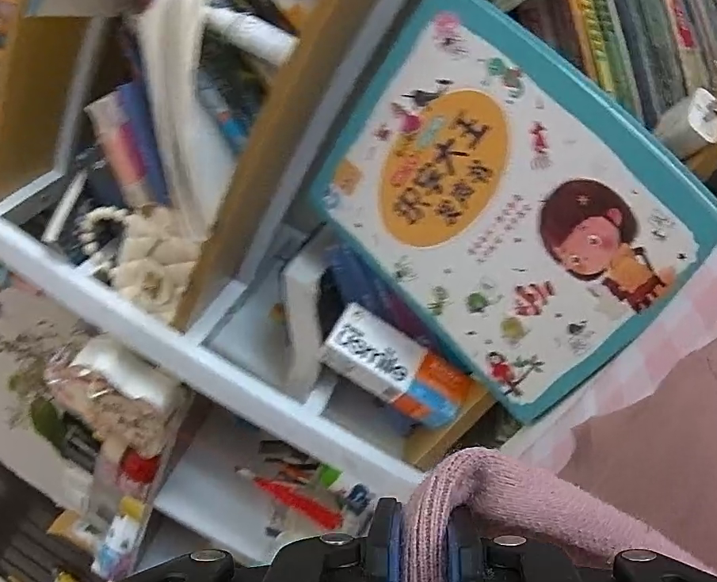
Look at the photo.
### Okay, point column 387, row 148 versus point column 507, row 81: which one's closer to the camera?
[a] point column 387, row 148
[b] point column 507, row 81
b

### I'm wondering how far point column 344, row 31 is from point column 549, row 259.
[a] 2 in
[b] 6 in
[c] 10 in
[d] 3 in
c

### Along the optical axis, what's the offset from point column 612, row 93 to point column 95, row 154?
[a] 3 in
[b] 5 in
b

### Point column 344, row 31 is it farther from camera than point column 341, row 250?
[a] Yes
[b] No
b

